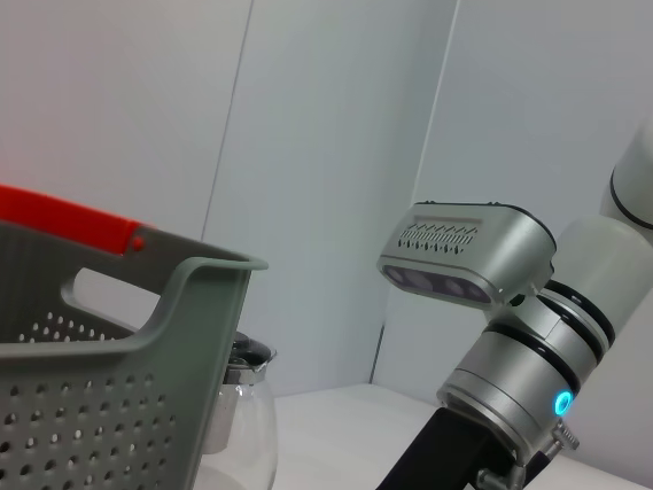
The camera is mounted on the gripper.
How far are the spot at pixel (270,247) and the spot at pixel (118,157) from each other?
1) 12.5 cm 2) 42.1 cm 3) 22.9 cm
3
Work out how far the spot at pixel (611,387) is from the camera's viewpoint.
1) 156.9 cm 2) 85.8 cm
2
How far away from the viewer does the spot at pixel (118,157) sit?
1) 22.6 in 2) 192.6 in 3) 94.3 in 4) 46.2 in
1
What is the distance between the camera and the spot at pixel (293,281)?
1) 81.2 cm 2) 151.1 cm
1
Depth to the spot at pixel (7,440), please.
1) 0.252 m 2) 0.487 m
1
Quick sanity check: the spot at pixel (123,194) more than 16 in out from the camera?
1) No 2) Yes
2
